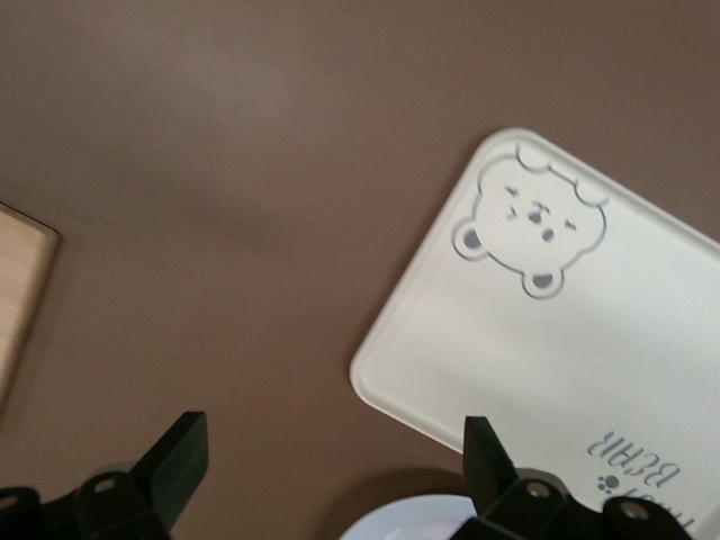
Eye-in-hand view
Gripper-to-tray at (551, 312) alignment offset, please. (in cm)
17.2 centimeters right, 1.2 centimeters up
After a 10 centimeters push forward along its pointing axis, is the end effector still shy of the tray at (551, 312)? Reply YES or NO.
YES
